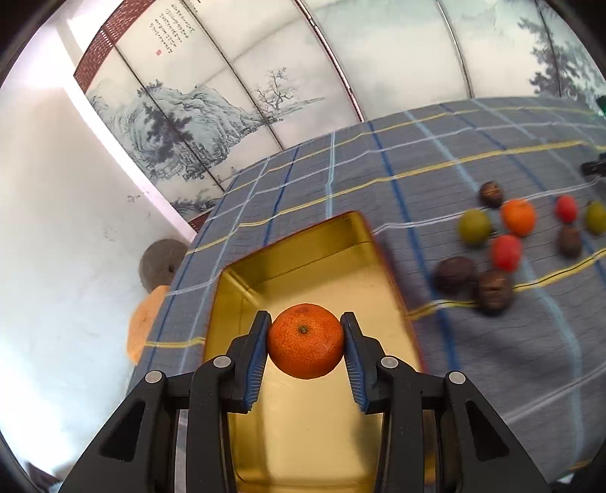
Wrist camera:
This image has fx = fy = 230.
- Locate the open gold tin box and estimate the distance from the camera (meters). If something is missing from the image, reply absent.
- x=303, y=261, 0.27 meters
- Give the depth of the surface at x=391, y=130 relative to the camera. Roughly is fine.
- about 0.42 meters
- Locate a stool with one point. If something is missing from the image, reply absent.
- x=161, y=263
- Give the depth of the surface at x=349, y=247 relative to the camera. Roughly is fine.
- about 0.26 meters
